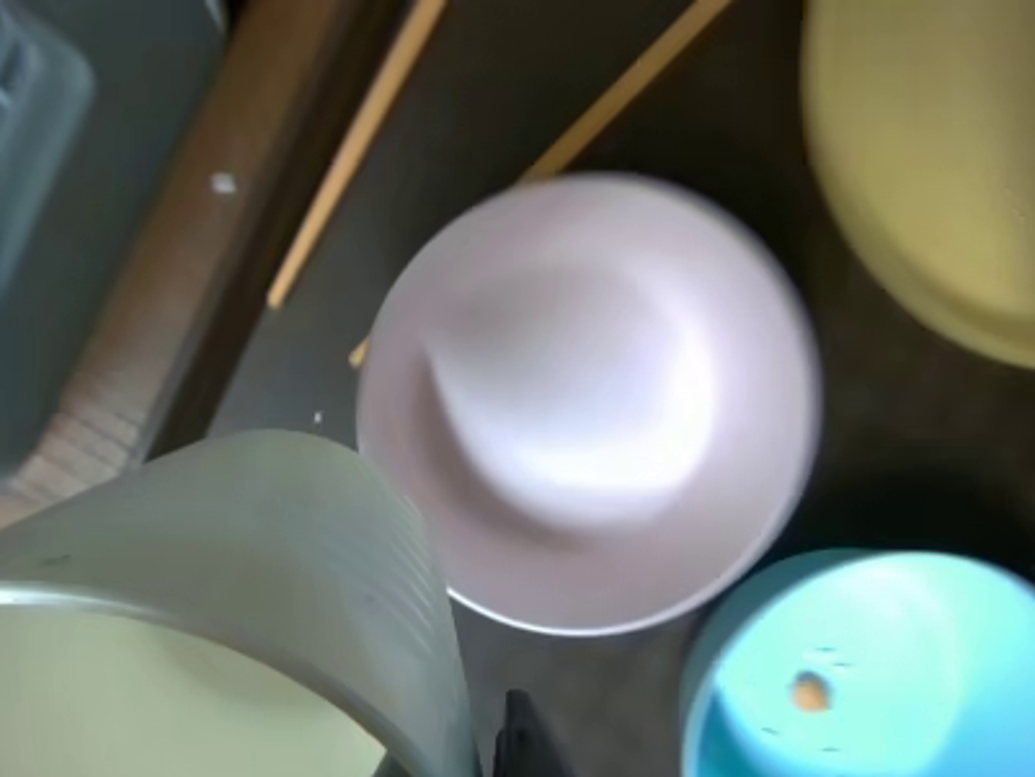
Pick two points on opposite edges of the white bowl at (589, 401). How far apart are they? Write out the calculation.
True size ≈ 12.0 cm
Edge pixels: (474, 210), (720, 589)
Size in pixels = sqrt((720 - 474)^2 + (589 - 210)^2) = 452 px
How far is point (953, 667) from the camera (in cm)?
27.5
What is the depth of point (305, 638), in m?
0.074
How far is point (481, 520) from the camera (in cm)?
26.3
